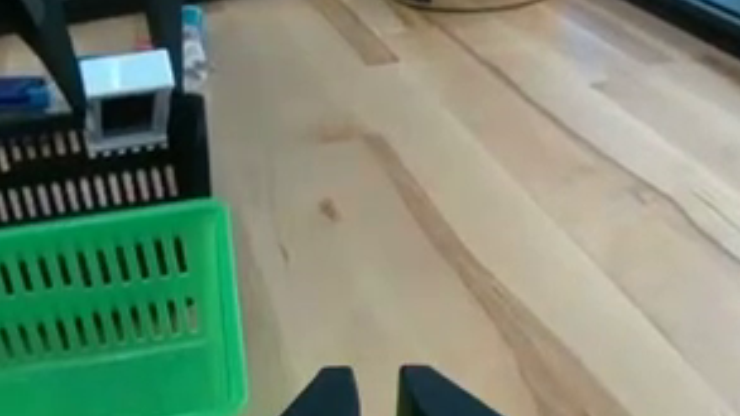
### Between the spot at pixel (306,245) and the spot at pixel (13,39), which is nearer the lens? Tell me briefly.
The spot at pixel (306,245) is closest.

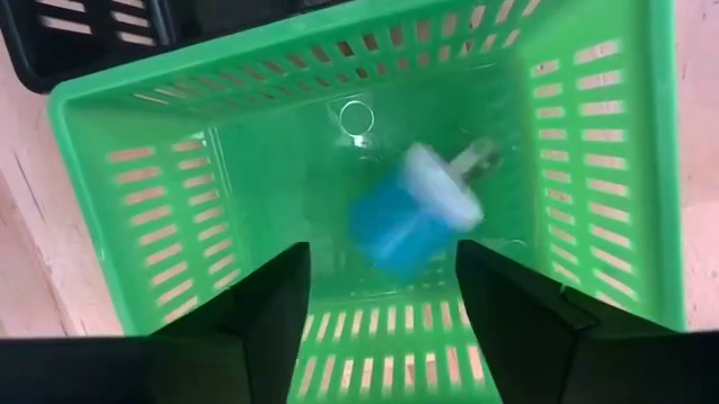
### Between the spot at pixel (97,271) and the spot at pixel (140,252), which is nearer the lens? Tell me briefly.
The spot at pixel (140,252) is closest.

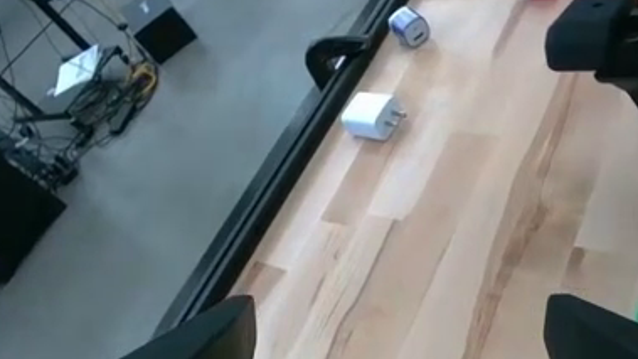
### Between the spot at pixel (47,339) and the spot at pixel (276,69), which is nearer the lens? Tell me briefly.
The spot at pixel (47,339) is closest.

